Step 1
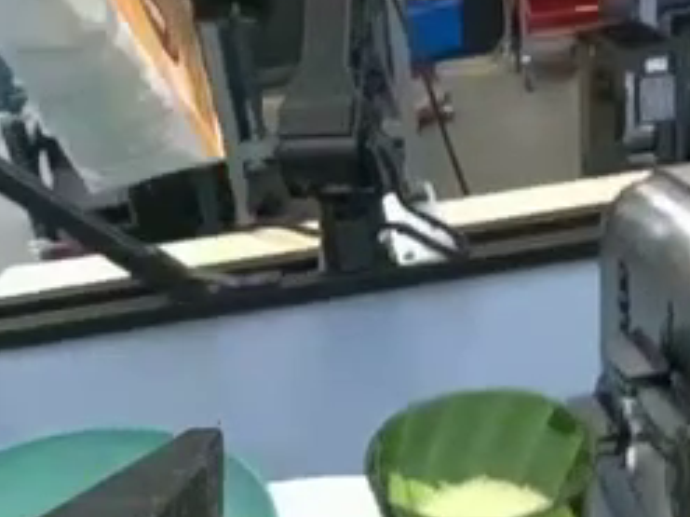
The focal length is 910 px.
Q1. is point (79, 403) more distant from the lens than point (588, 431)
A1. yes

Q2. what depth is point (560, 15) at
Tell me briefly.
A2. Around 4.429 metres.

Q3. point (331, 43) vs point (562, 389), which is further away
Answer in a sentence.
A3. The more distant is point (331, 43).

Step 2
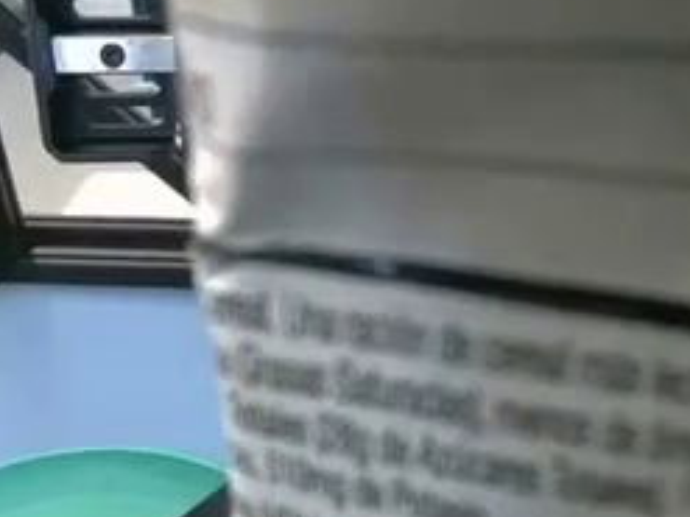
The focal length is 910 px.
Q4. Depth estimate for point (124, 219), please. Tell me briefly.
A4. Looks like 0.724 metres.

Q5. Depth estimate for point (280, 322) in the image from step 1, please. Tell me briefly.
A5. Roughly 0.716 metres from the viewpoint.

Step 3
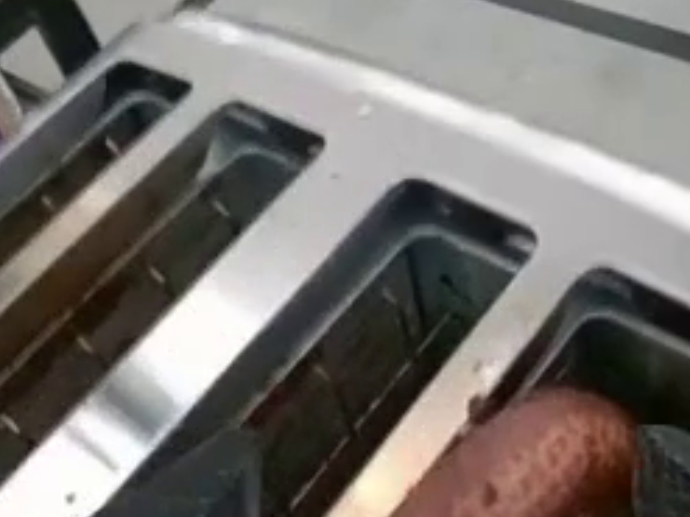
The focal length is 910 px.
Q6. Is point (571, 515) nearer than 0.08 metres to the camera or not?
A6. no

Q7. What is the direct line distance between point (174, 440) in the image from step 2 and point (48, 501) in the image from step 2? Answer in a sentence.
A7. It comes to 0.093 metres.

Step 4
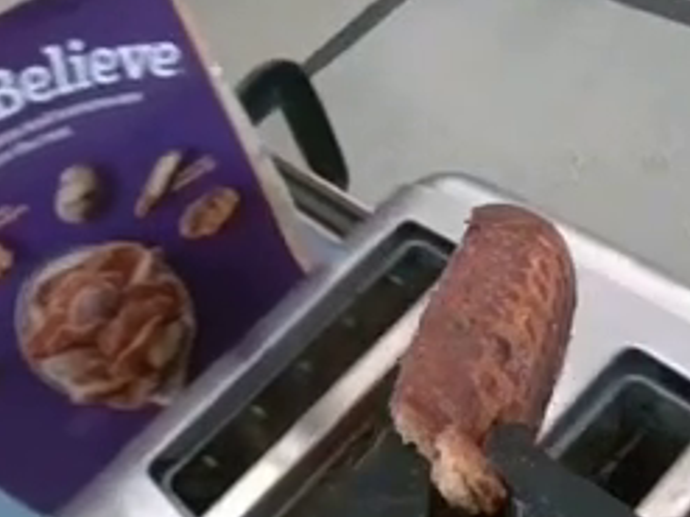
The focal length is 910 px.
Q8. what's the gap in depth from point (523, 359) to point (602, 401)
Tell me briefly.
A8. 0.171 metres more distance.

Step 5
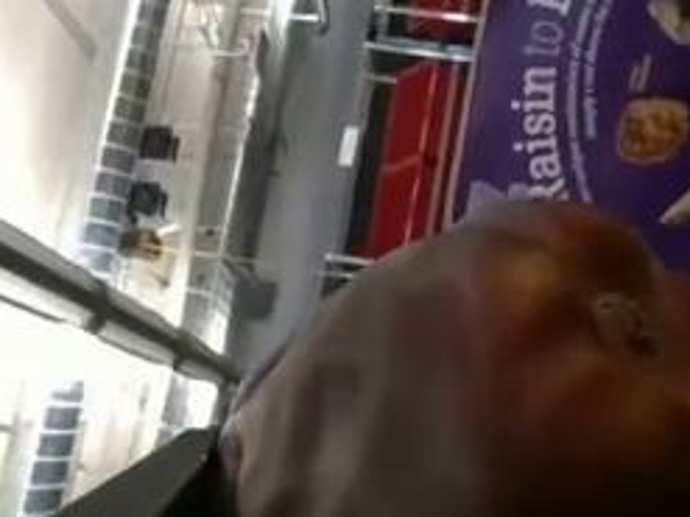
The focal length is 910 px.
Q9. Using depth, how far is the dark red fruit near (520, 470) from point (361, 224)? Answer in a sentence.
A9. They're about 4.574 metres apart.

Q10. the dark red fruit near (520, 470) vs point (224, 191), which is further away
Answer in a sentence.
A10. That would be point (224, 191).

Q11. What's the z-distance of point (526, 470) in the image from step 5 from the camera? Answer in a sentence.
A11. I'd say 0.070 metres.

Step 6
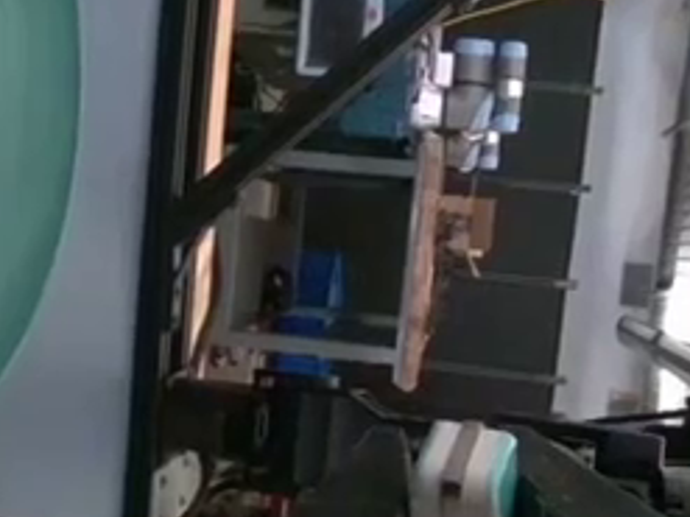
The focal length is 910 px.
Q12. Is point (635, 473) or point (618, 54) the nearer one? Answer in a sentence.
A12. I'd say point (635, 473).

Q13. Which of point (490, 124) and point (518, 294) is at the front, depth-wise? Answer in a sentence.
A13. Point (490, 124) is nearer.

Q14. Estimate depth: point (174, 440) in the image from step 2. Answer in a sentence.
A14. I'd say 0.525 metres.

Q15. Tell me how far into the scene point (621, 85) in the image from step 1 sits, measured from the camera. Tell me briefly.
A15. Close to 2.852 metres.

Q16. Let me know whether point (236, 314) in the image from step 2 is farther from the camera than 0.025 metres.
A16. yes

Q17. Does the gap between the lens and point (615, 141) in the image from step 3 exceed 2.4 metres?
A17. no

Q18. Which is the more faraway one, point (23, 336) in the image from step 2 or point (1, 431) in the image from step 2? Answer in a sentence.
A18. Point (23, 336) in the image from step 2 is the more distant one.

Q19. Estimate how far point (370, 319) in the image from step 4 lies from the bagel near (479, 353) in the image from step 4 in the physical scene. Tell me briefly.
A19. Approximately 0.233 metres.

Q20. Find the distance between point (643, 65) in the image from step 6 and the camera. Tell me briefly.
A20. Somewhere near 4.309 metres.

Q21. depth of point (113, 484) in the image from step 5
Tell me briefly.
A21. Looks like 0.085 metres.

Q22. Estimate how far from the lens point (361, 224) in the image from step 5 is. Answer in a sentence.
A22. I'd estimate 4.640 metres.

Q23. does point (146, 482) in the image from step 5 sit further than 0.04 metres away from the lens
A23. yes

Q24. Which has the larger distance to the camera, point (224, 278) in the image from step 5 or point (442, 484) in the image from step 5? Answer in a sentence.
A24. The more distant is point (224, 278) in the image from step 5.

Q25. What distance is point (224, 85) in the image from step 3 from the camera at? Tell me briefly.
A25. Depth: 0.232 metres.

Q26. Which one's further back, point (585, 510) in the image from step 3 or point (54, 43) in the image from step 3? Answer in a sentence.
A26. Point (54, 43) in the image from step 3 is the more distant one.

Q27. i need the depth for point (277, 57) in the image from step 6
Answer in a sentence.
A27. It's 2.887 metres away.

